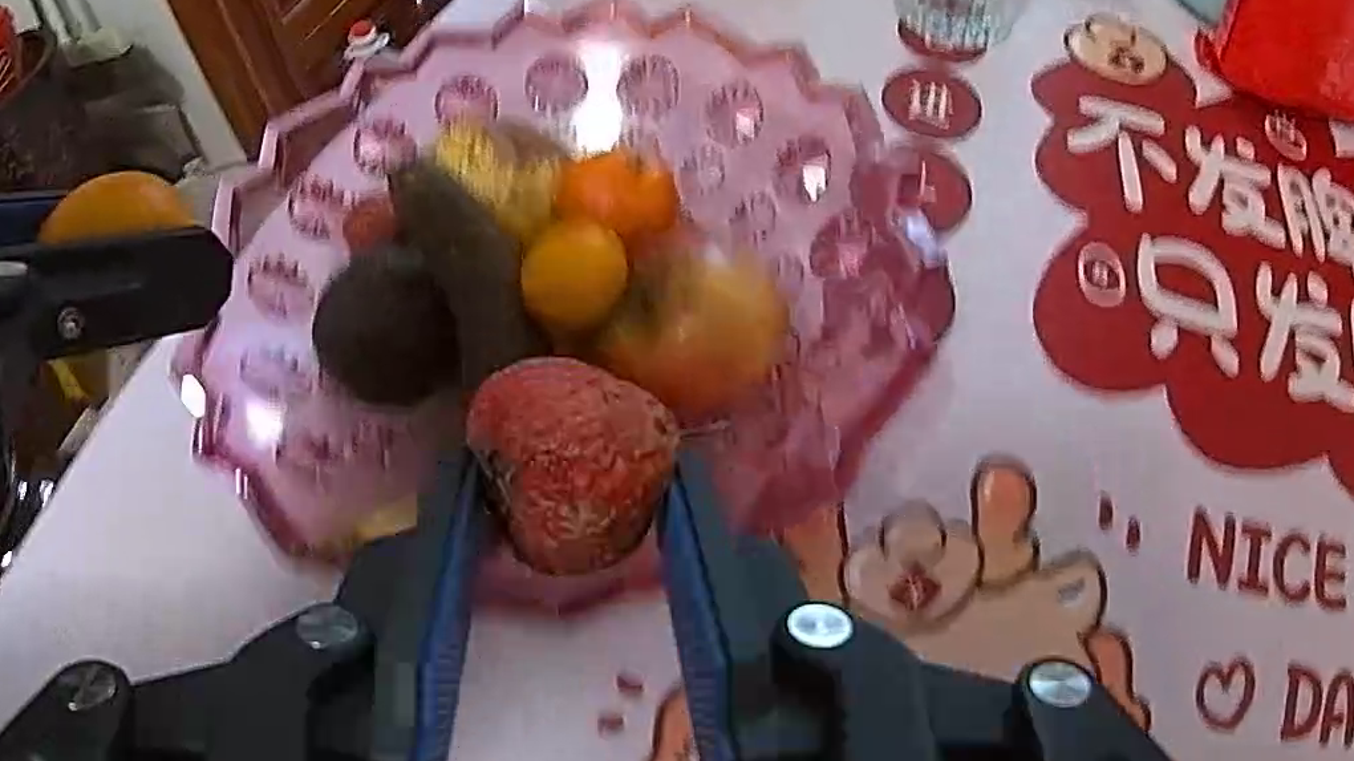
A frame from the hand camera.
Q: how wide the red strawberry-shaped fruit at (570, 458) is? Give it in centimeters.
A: 2.8 cm
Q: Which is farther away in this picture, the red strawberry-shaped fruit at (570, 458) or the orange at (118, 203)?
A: the orange
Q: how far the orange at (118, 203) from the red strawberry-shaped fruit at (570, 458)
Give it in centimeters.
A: 10.0 cm
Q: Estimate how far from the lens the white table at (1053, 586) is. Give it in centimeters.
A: 23.5 cm
